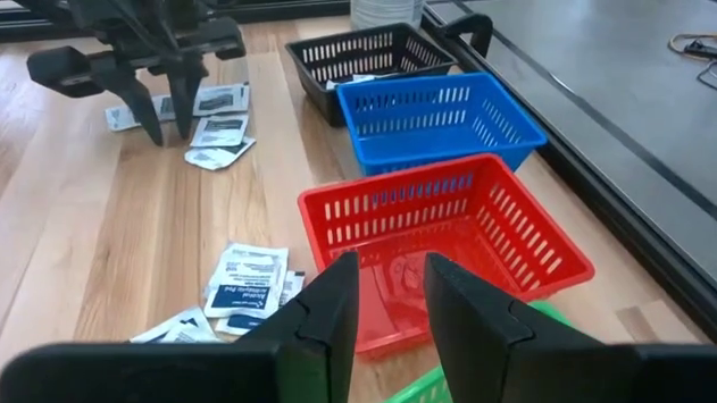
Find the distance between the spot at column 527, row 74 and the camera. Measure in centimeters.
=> It's about 212.4 centimeters away.
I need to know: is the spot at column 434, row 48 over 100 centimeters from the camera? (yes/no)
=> No
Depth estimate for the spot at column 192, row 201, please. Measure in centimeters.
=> Its depth is about 31.3 centimeters.
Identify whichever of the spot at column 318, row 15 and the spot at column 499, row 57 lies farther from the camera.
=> I think the spot at column 499, row 57.
